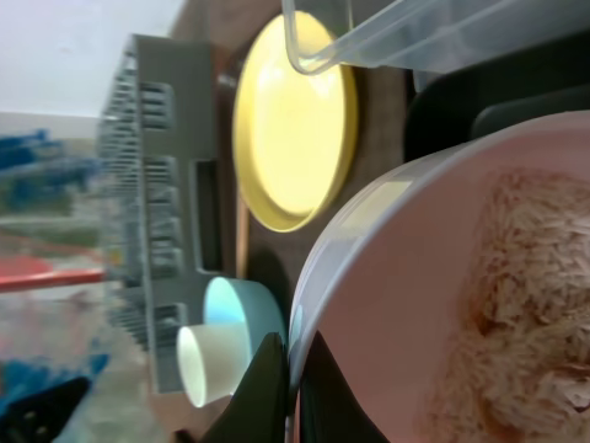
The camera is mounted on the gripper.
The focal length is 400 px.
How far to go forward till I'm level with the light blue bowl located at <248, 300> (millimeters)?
roughly 243 mm

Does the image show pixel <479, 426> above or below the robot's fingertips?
below

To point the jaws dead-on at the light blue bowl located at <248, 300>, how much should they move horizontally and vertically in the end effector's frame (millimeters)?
36 mm to the left, 158 mm down

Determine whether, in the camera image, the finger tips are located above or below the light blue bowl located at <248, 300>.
below

